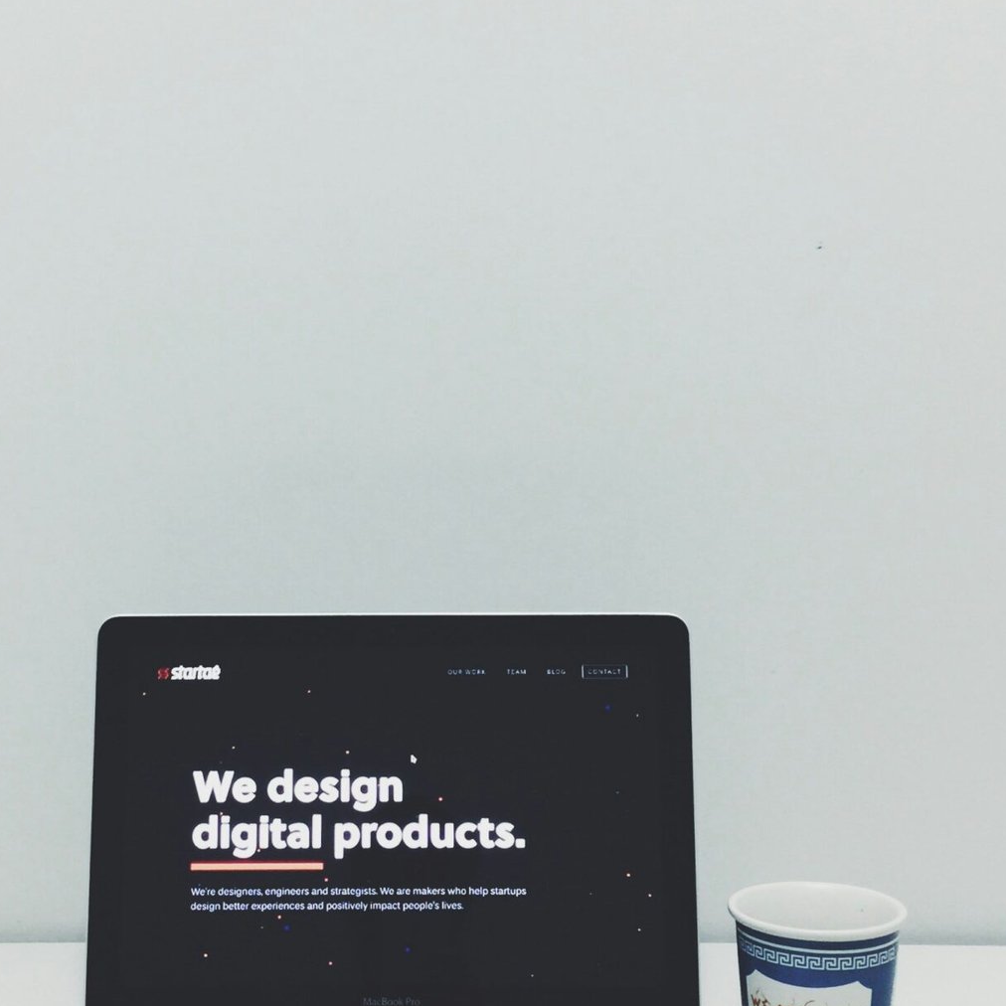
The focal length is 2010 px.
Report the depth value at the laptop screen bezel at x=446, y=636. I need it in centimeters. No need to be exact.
Depth: 108 centimeters.

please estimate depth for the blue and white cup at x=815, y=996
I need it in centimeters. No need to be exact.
The depth is 96 centimeters.

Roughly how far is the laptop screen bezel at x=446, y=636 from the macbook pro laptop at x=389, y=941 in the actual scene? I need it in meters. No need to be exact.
Just about 0.16 meters.

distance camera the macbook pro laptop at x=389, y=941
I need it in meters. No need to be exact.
Depth: 1.04 meters.

